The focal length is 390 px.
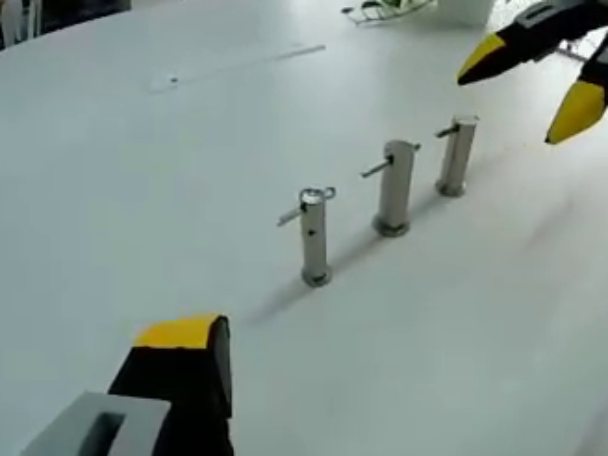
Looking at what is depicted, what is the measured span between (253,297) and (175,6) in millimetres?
912

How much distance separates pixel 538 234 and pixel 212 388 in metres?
0.263

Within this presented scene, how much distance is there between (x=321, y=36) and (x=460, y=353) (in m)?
0.599

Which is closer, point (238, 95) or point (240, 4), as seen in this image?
point (238, 95)

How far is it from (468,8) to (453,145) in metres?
0.660

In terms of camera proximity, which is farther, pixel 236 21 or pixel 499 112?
pixel 236 21

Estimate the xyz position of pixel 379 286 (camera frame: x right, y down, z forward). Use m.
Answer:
(0.045, 0.036, 0.238)

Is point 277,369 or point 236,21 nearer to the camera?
point 277,369

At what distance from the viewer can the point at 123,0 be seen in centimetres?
245.6

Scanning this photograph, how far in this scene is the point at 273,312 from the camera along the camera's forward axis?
22.7cm

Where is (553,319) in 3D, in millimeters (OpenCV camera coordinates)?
(146, 64, 202)

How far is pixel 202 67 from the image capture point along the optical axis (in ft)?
1.694

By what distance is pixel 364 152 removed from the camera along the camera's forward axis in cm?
35.0

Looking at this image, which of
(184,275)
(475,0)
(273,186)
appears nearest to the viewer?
(184,275)

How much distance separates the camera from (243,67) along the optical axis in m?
0.512

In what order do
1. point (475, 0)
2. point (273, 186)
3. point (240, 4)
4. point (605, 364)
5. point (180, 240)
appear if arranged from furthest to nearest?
point (240, 4), point (475, 0), point (273, 186), point (180, 240), point (605, 364)

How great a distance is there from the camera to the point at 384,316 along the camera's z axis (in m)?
0.222

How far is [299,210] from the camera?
204 mm

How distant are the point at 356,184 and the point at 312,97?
171 mm

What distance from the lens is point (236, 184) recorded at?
31.9 centimetres

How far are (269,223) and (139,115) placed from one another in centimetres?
24.0

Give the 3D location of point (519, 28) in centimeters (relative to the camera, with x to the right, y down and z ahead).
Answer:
(14.8, -14.1, 22.0)

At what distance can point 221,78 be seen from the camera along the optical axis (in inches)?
19.07
